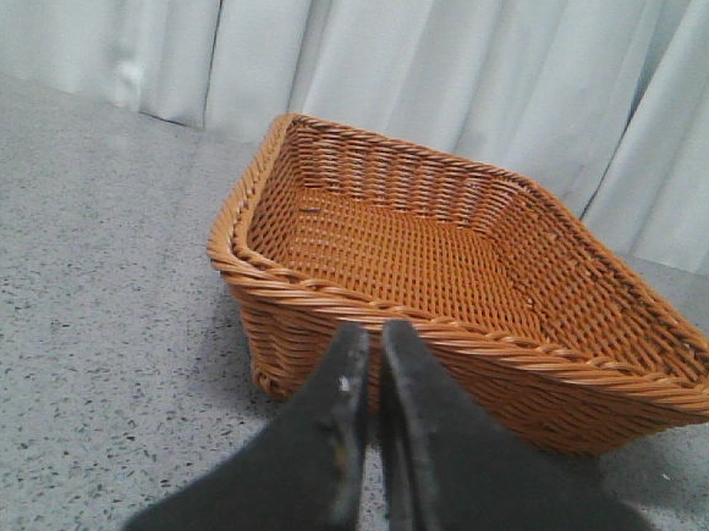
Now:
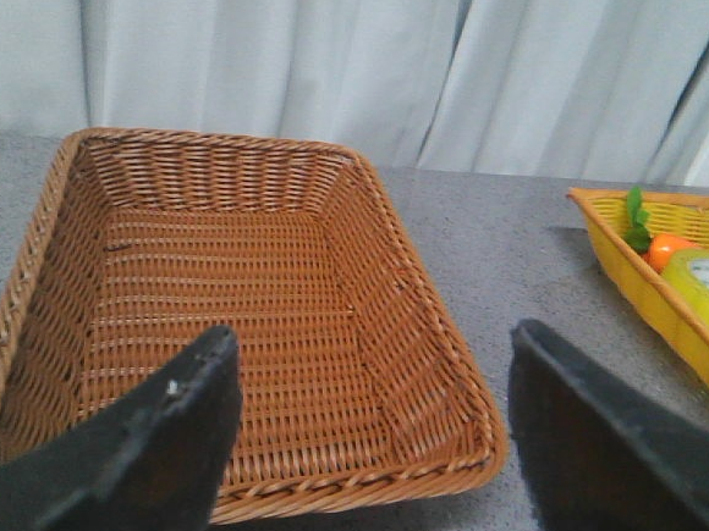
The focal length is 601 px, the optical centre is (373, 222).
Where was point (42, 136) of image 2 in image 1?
[240, 141]
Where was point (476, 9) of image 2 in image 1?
[657, 80]
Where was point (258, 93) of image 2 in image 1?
[435, 132]
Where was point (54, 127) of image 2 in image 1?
[254, 133]
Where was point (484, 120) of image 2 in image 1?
[650, 199]
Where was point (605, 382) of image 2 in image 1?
on the gripper
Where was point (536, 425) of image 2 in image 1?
on the gripper
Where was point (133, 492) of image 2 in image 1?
on the gripper
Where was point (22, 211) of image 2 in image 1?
[224, 179]
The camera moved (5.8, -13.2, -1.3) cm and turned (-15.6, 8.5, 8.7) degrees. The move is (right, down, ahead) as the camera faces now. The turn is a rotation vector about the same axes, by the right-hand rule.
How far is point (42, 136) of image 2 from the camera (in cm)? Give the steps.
In image 1: (240, 141)
Lens distortion: small
Corrected for the turn = (240, 141) rotated by (15.6, -8.5, -8.7) degrees = (102, -13)
Disparity in y = -13 - 136 = -149 px
Pixels from centre = -13 - 222 = -235 px
Depth = (focal length * move down - pixels from centre * move ahead) / disparity = (601 * (-13.2) - (-235) * (-1.3)) / (-149) = (-7933.2 - 305.5) / (-149) = -8238.7 / (-149) = 55.3 cm
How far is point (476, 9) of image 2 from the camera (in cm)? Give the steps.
In image 1: (657, 80)
Lens distortion: small
Corrected for the turn = (657, 80) rotated by (15.6, -8.5, -8.7) degrees = (542, -134)
Disparity in y = -134 - 9 = -143 px
Pixels from centre = -134 - 222 = -356 px
Depth = (focal length * move down - pixels from centre * move ahead) / disparity = (601 * (-13.2) - (-356) * (-1.3)) / (-143) = (-7933.2 - 462.8) / (-143) = -8396 / (-143) = 58.7 cm
